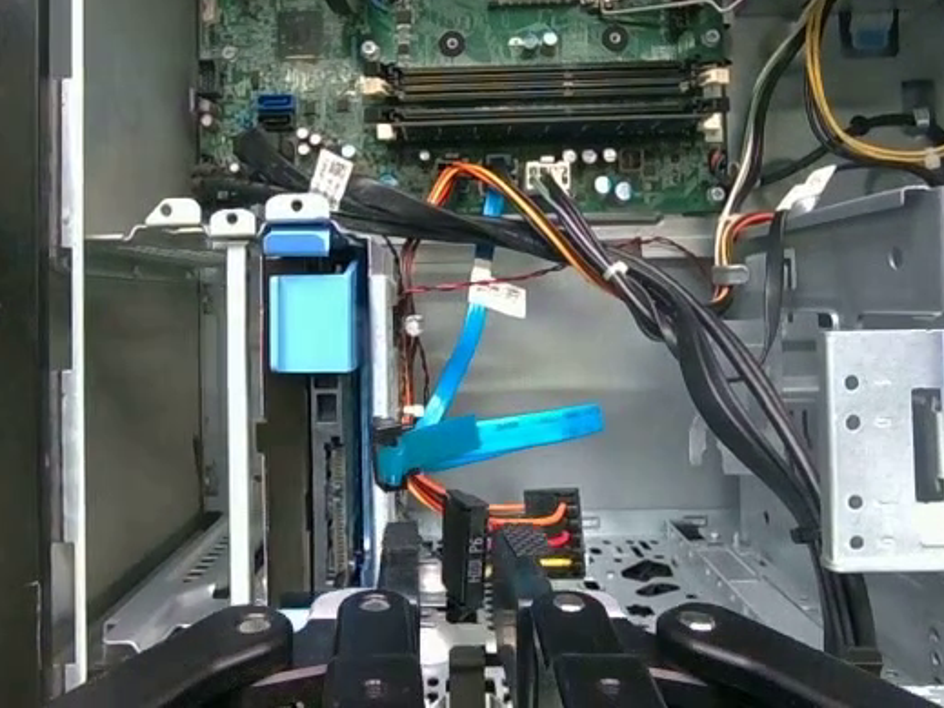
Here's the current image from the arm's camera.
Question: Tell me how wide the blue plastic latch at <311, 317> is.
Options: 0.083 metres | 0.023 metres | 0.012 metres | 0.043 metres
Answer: 0.023 metres

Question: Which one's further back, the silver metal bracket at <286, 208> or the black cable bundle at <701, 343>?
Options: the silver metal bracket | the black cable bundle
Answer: the black cable bundle

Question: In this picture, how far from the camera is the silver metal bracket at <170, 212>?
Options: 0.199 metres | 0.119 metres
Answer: 0.199 metres

